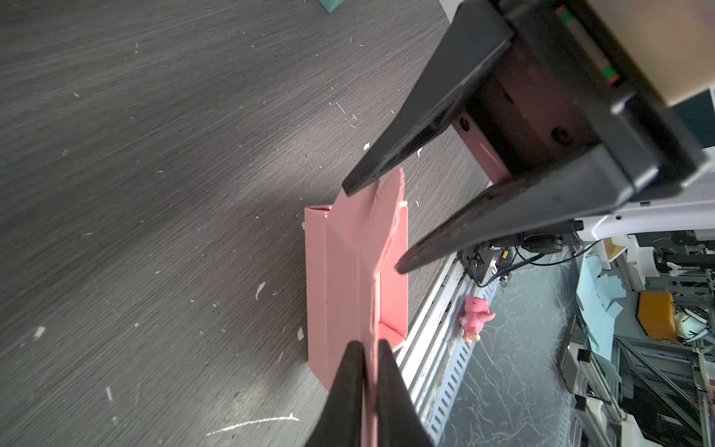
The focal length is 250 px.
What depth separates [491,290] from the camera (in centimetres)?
45.3

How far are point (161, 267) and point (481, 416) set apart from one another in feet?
1.54

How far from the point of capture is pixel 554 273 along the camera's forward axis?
2.008ft

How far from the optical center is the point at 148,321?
20.2 centimetres

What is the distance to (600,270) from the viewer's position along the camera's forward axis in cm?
71.9

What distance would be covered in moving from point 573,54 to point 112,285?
11.45 inches

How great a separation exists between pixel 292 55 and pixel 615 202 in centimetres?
32.5

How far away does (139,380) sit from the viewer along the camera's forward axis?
0.20 m

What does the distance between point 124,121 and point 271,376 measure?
240 millimetres

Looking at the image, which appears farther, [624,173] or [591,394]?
[591,394]

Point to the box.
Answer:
(349,270)

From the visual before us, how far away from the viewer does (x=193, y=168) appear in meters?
0.23

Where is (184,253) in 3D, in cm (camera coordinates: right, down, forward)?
(-14.6, 2.3, 21.8)

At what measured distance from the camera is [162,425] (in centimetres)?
20.1

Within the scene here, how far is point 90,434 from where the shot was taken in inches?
7.12

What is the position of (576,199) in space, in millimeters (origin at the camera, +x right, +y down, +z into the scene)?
(73, -7, 80)

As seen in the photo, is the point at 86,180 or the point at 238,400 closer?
the point at 86,180

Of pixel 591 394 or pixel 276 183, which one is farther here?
pixel 591 394
